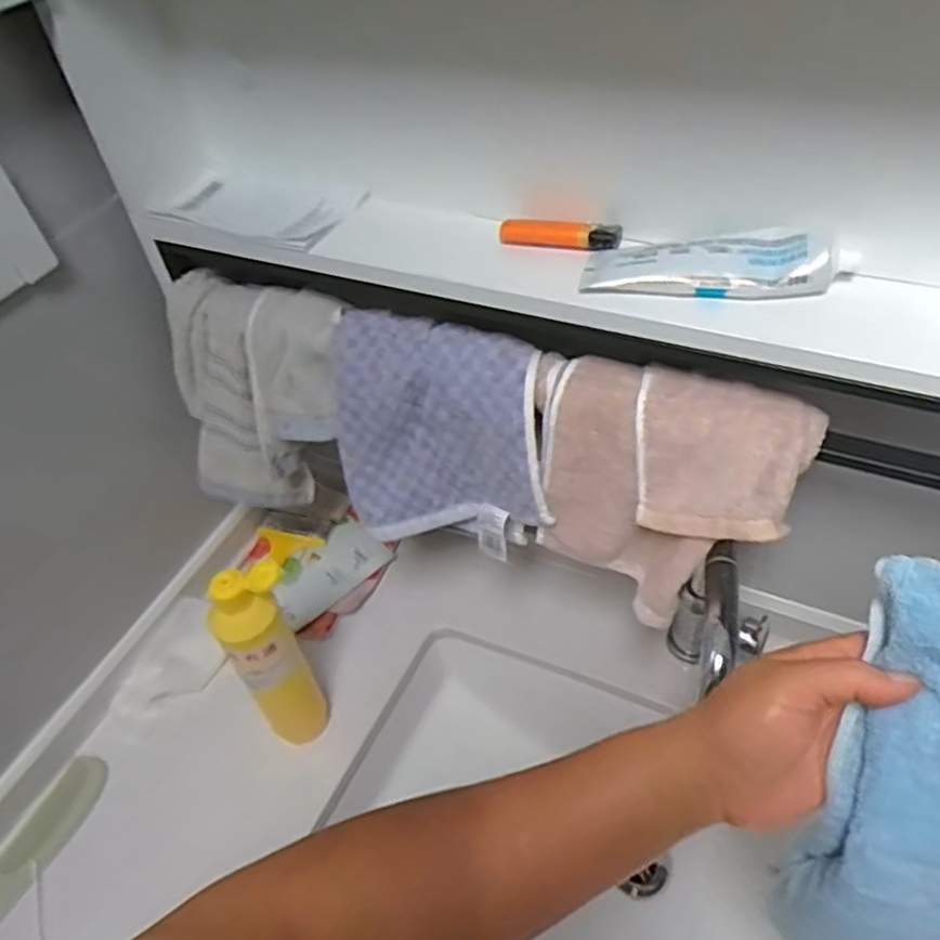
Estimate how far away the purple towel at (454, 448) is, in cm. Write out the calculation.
Endpoints: (388, 312), (388, 540)
True span ≈ 17.8 cm
Span in the image = 540 − 312 = 228 px
Focal length ≈ 760 px
Depth = focal length × true span / span in the image = 760 × 17.8 / 228 = 59.3 cm
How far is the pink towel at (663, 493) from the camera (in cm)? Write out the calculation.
Endpoints: (541, 433), (826, 433)
True span ≈ 19.9 cm
Span in the image = 826 − 541 = 285 px
Depth = focal length × true span / span in the image = 760 × 19.9 / 285 = 53.1 cm
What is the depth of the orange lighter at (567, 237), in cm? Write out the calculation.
Endpoints: (498, 230), (621, 239)
True span ≈ 8.4 cm
Span in the image = √((621 − 498)² + (239 − 230)²) = 123 px
Depth = focal length × true span / span in the image = 760 × 8.4 / 123 = 51.9 cm
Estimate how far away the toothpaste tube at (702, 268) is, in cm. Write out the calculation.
Endpoints: (586, 263), (856, 263)
True span ≈ 16.7 cm
Span in the image = 856 − 586 = 270 px
Depth = focal length × true span / span in the image = 760 × 16.7 / 270 = 47.0 cm
